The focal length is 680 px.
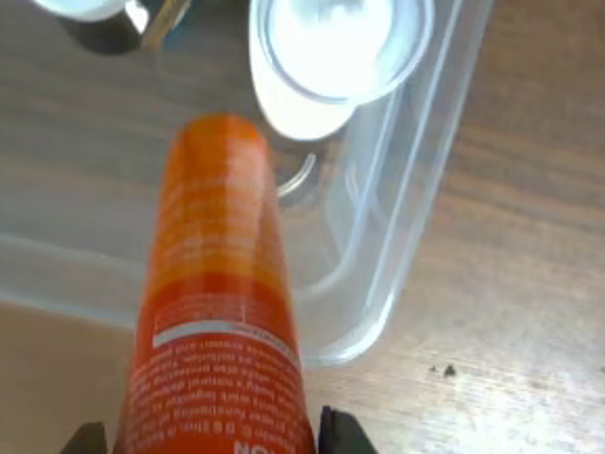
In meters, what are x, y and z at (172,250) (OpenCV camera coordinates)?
(-0.021, 0.004, 0.110)

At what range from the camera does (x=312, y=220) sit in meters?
0.282

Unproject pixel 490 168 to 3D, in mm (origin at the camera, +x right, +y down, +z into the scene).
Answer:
(71, -23, 280)

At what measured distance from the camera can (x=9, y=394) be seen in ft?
0.994

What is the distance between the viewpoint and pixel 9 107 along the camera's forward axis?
0.856 ft

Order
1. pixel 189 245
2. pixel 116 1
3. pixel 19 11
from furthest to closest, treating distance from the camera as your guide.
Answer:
pixel 19 11 → pixel 116 1 → pixel 189 245

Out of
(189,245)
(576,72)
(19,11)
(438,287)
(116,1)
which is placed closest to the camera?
(189,245)

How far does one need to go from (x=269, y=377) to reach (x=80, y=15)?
94 millimetres

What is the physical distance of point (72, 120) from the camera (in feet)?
0.866

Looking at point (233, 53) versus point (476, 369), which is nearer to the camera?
point (233, 53)

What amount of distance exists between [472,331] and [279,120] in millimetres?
166

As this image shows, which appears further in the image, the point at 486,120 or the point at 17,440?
the point at 17,440

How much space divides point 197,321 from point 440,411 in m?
0.242

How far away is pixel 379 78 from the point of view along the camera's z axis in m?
0.153

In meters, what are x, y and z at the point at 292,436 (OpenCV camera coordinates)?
(-0.002, 0.025, 0.083)

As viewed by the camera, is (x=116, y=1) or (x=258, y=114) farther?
(x=258, y=114)

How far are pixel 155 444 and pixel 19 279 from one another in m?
0.235

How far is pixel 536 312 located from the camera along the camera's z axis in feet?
0.986

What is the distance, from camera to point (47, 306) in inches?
11.41

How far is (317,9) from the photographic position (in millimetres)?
142

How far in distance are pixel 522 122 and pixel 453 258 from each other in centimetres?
5.9

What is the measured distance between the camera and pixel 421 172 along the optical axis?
10.74 inches

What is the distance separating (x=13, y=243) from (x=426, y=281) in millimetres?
176
